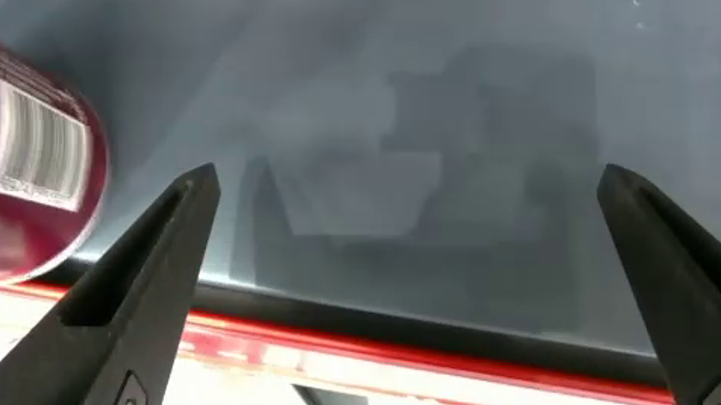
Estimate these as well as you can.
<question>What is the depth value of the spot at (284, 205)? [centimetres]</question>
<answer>15.2</answer>
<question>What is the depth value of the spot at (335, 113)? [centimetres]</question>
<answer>15.8</answer>
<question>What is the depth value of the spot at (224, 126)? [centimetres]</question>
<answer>15.7</answer>
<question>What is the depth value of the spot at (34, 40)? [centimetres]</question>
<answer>16.5</answer>
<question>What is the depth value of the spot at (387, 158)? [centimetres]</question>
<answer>15.5</answer>
